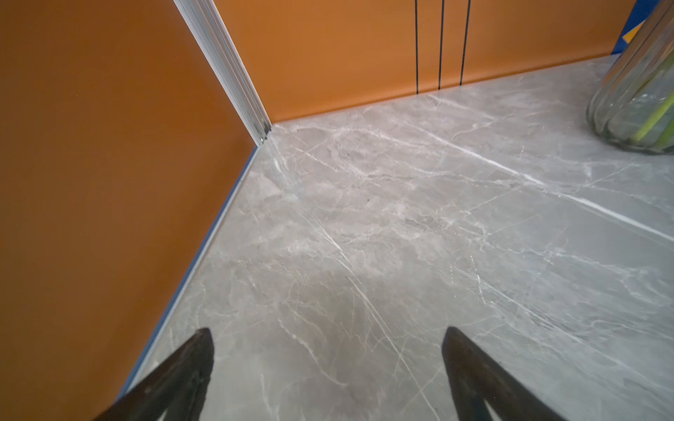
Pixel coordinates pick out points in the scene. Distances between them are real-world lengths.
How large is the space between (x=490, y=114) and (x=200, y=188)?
457 millimetres

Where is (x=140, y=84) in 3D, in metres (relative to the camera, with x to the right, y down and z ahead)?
(-0.253, -0.154, 0.317)

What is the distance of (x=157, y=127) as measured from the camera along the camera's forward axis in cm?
33.7

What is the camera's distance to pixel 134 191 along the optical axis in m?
0.31

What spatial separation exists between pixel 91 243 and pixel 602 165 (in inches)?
21.34

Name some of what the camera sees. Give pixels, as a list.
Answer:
- glass vase (634, 91)

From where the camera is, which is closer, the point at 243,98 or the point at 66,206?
the point at 66,206

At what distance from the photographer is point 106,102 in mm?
281

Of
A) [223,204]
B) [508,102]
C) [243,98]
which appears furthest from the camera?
[243,98]

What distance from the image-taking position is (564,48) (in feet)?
1.20

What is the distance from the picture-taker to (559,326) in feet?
0.55

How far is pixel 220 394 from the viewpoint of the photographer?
207 millimetres

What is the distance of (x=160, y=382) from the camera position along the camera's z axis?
0.07 m

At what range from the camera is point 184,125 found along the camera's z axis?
378 mm

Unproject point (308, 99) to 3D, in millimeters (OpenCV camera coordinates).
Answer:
(-42, -209, 496)

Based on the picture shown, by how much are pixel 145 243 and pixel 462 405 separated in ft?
1.23

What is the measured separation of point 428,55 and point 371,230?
1.057 feet

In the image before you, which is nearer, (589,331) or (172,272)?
(589,331)
